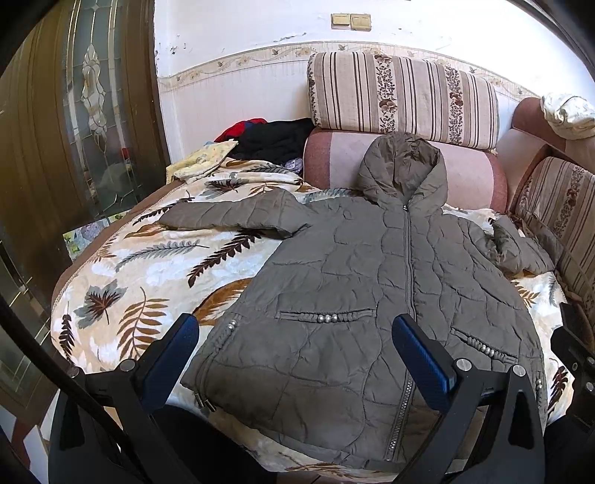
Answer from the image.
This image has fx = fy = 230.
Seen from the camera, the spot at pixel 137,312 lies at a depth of 13.1 in.
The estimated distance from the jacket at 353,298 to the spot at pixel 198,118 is 48.4 in.
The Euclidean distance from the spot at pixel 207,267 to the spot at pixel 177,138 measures 43.6 in.
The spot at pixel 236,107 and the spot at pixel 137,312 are 40.6 in apart.
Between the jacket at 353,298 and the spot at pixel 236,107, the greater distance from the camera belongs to the spot at pixel 236,107.
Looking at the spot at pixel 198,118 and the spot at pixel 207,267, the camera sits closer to the spot at pixel 207,267.
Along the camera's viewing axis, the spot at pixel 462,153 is 24.4 in out.
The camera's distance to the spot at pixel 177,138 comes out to 43.9 in.
